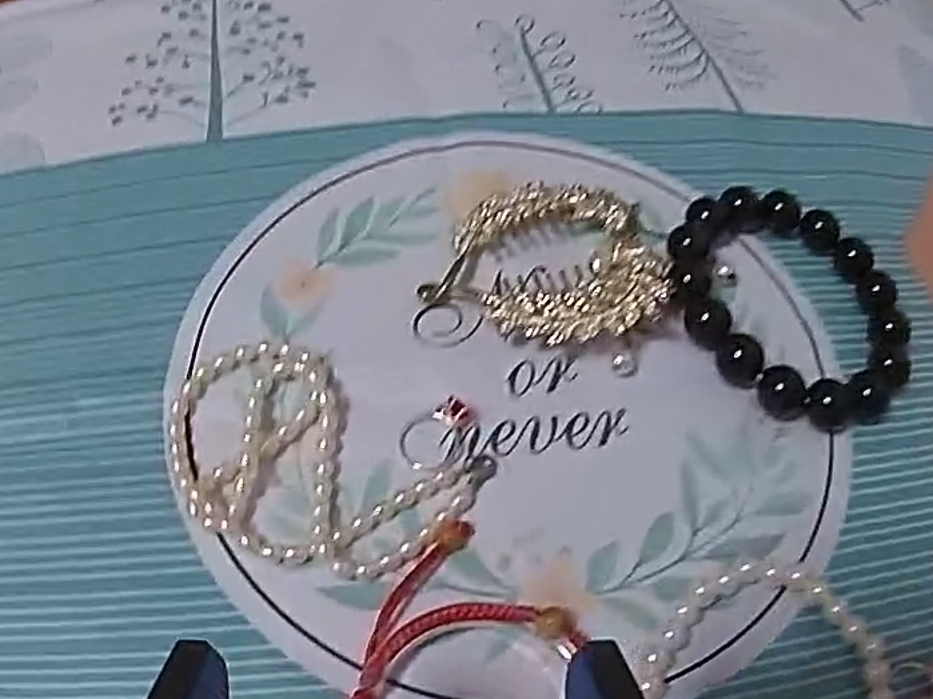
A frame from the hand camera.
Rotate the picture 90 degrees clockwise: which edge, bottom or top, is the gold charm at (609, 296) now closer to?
Bottom.

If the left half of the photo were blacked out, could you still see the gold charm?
Yes.

